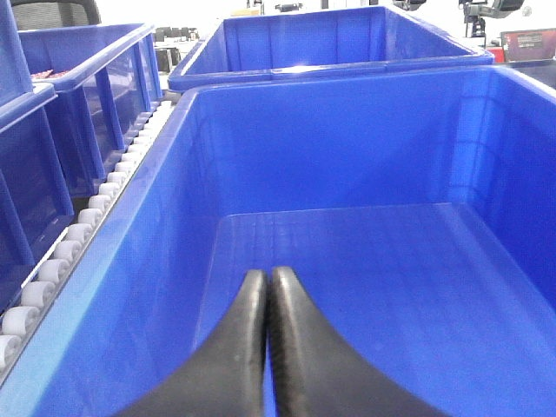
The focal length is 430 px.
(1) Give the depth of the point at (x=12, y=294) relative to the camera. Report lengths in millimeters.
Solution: About 417mm from the camera.
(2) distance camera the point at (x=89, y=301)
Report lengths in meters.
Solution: About 0.186m.
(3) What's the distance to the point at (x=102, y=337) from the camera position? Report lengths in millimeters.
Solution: That's 197mm.
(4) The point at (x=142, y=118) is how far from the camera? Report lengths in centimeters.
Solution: It's roughly 84.2cm from the lens.
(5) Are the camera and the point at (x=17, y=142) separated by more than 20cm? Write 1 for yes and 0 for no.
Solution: 1
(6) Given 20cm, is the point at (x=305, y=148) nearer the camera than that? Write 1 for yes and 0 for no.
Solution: 0
